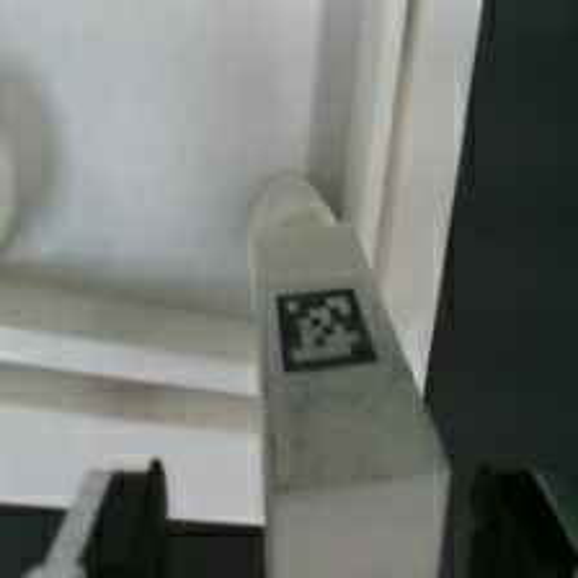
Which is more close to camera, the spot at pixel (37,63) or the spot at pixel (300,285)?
The spot at pixel (300,285).
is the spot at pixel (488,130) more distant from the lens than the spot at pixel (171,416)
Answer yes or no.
Yes.
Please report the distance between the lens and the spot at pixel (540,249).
18.0cm.
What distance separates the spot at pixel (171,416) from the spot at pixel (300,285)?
6.2cm.
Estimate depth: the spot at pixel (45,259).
14.8cm.
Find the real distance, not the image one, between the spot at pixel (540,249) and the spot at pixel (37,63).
20.3cm.
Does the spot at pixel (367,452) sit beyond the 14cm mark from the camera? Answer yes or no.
No.
